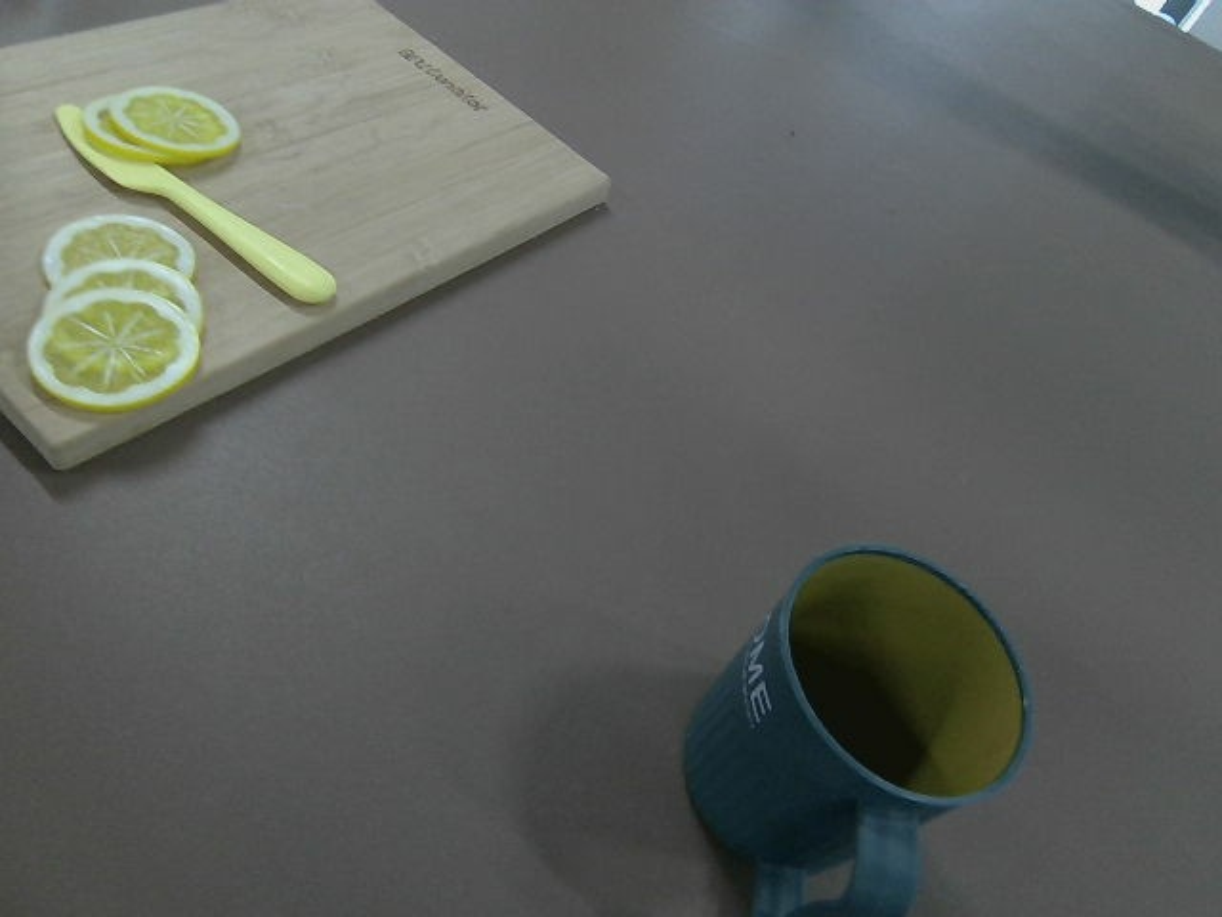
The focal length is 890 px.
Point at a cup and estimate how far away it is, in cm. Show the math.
Position in the image: (867, 715)
Opposite edges: (756, 865), (970, 593)
Apparent size = √((970 - 756)² + (865 - 593)²) = 346 px
Actual size ≈ 11.5 cm
Depth = focal length · actual size / apparent size = 890 · 11.5 / 346 = 29.6 cm
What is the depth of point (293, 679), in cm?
30.6
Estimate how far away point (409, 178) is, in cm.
46.4
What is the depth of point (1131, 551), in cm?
46.4
